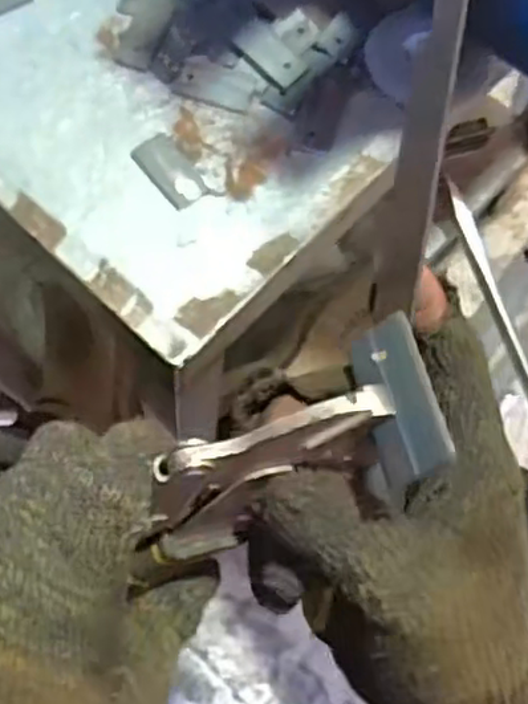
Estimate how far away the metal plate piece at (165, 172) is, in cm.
48.6
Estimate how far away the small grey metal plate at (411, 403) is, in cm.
24.6
